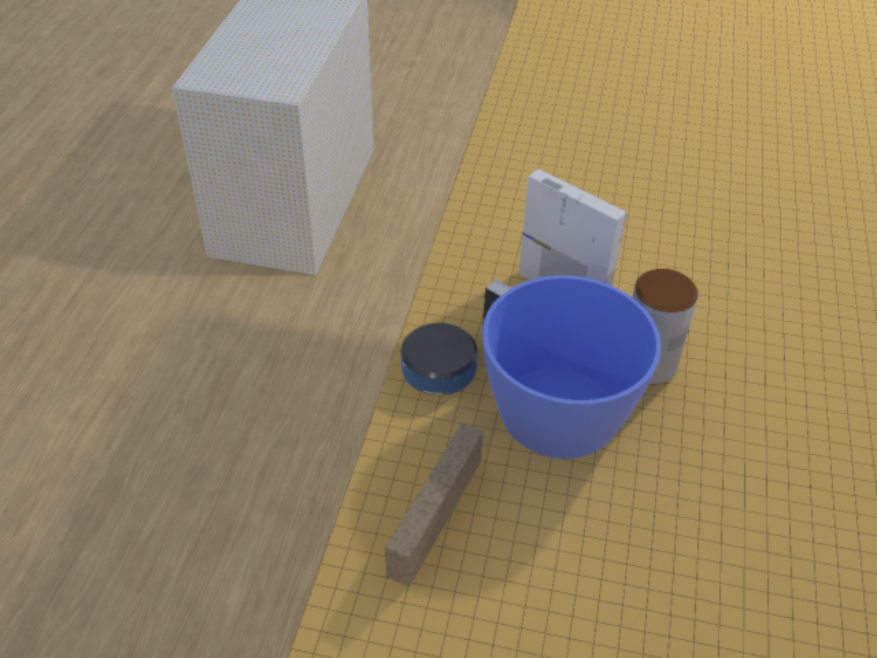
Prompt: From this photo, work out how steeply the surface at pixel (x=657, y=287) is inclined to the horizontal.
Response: 0 degrees.

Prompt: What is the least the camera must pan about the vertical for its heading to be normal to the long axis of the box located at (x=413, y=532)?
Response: 64 degrees.

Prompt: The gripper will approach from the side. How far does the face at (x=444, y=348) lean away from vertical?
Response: 90 degrees.

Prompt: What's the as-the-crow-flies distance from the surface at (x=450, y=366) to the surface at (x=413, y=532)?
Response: 224 mm.

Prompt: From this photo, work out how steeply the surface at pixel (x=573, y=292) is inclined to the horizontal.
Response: 83 degrees.

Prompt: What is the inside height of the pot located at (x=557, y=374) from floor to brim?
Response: 116 mm.

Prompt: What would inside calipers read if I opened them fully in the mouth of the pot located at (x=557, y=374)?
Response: 169 mm.

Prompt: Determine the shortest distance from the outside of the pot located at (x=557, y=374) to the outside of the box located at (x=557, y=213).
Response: 64 mm.

